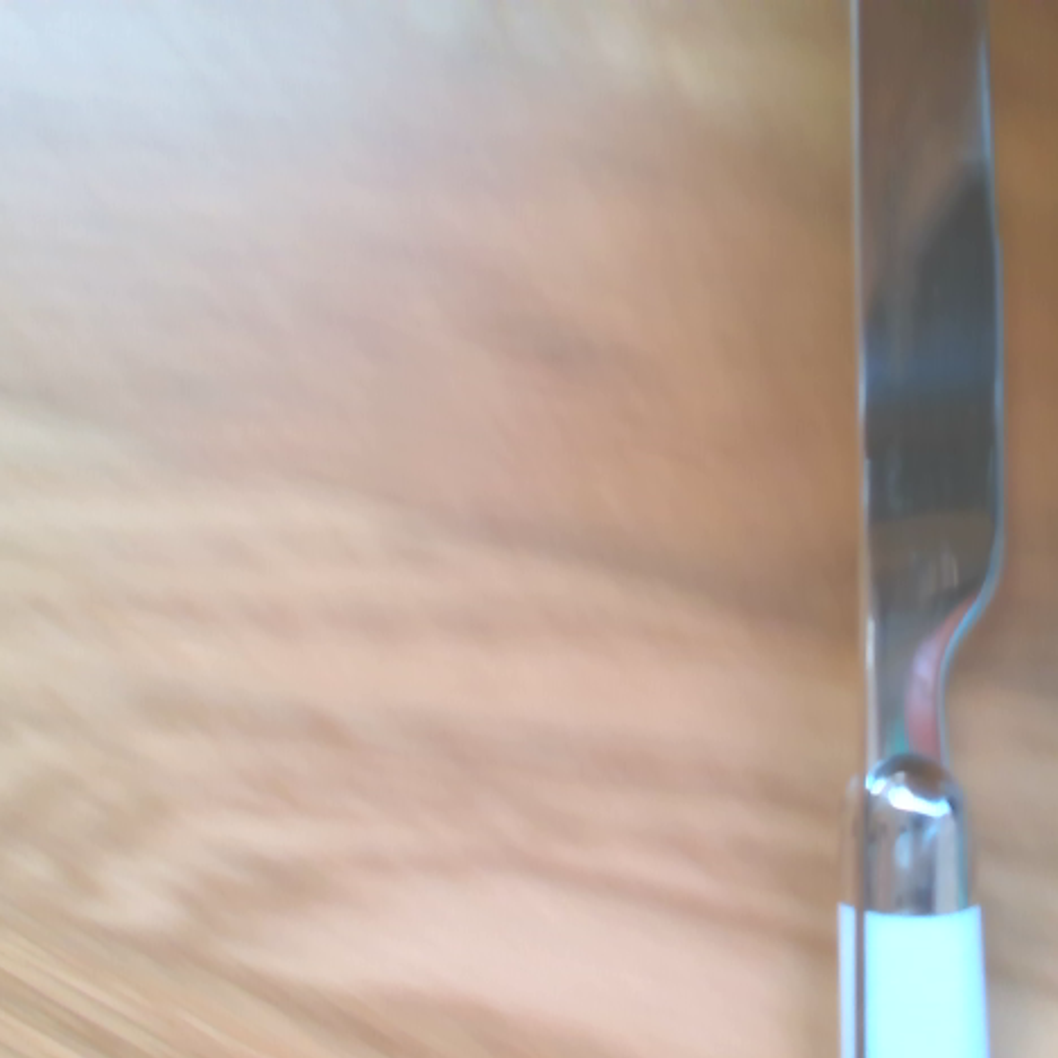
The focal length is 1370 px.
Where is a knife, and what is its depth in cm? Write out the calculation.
Location: (930, 295)
Edge pixels: (863, 541), (1001, 543)
Span in pixels = √((1001 - 863)² + (543 - 541)²) = 138 px
True span ≈ 1.4 cm
Depth = focal length × true span / span in pixels = 1370 × 1.4 / 138 = 13.9 cm
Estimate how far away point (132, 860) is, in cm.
14.1
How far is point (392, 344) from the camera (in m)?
0.138
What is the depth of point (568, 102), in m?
0.137
